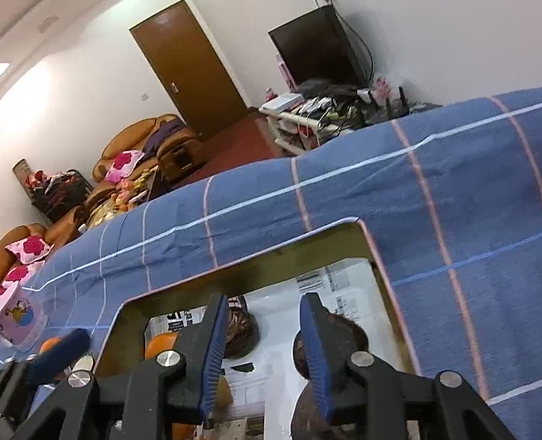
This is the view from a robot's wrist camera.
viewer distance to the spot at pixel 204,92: 402.5 cm
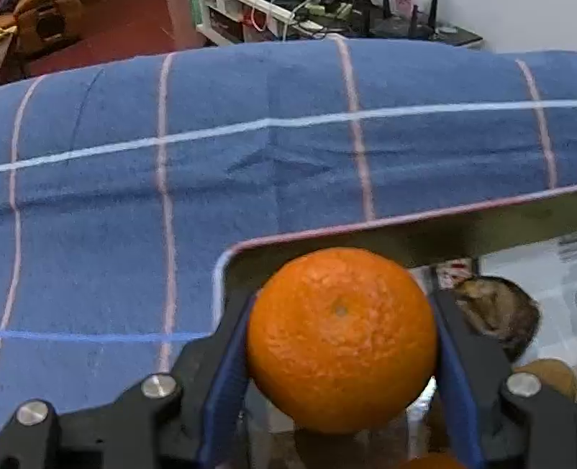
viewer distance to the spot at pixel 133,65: 20.9 cm
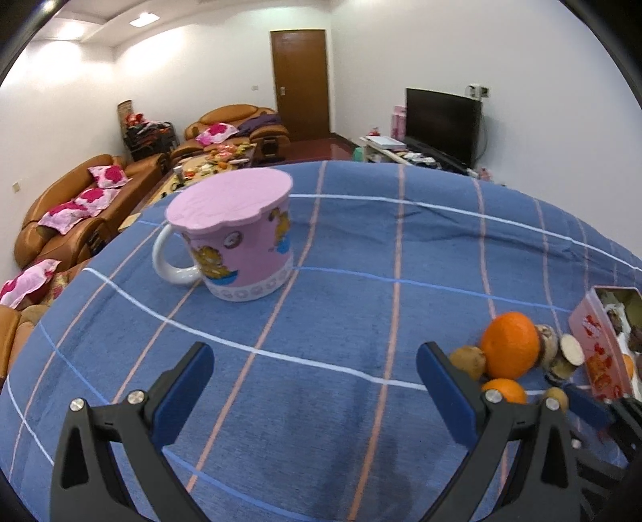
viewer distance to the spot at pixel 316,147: 343.2 cm
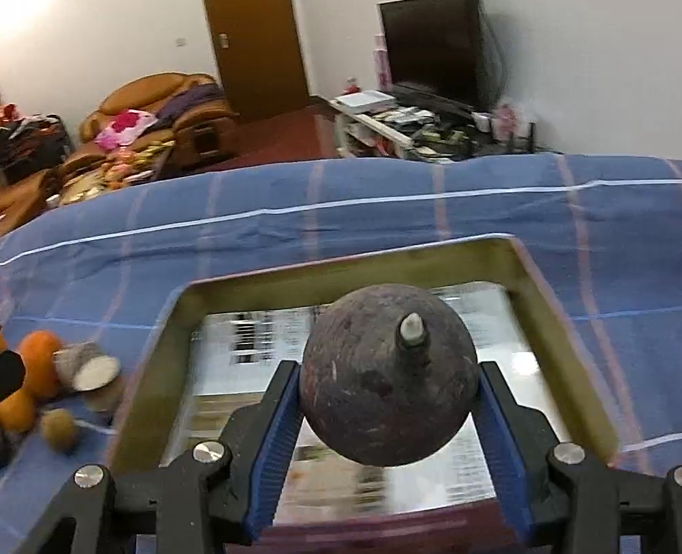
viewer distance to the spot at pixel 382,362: 9.2 cm
